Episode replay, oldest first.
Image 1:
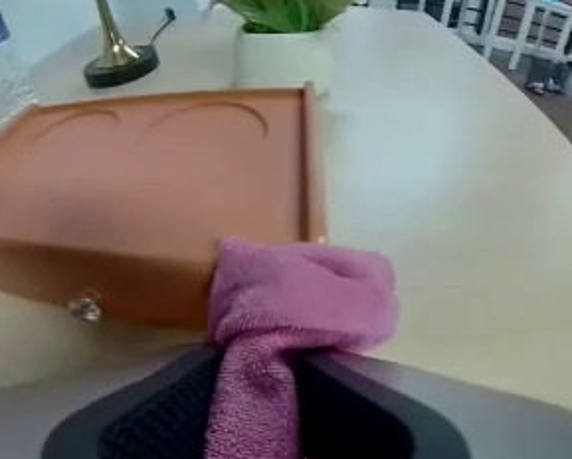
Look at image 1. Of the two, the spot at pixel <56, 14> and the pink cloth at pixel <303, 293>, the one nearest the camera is the pink cloth at pixel <303, 293>.
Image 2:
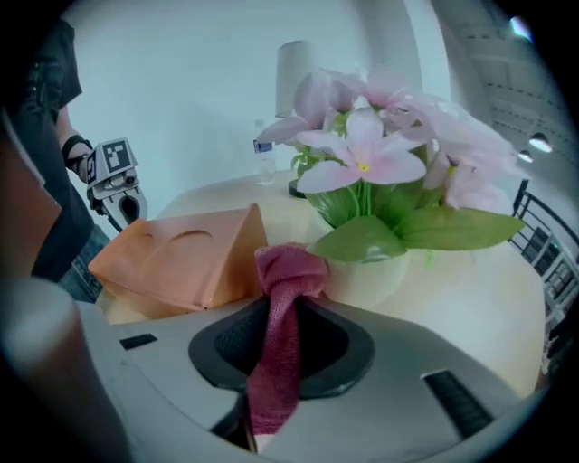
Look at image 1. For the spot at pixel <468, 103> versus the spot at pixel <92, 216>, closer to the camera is the spot at pixel <92, 216>.
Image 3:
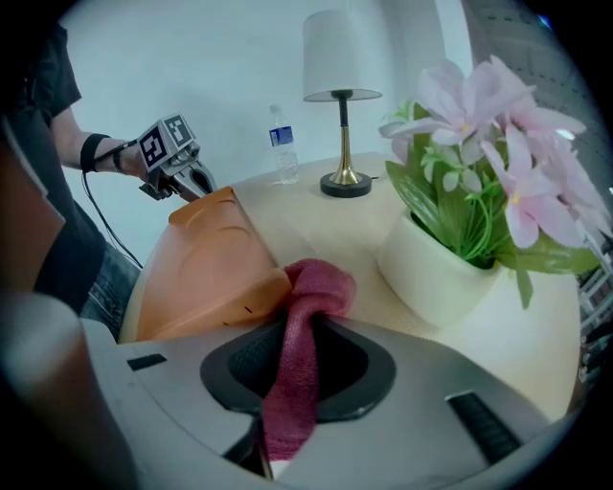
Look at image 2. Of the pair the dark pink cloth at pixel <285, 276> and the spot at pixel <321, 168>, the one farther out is the dark pink cloth at pixel <285, 276>.
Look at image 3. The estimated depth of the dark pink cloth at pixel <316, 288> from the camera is 0.102 meters.
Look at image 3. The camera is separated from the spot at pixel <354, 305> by 0.142 meters.
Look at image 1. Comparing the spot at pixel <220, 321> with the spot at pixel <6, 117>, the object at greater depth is the spot at pixel <6, 117>.
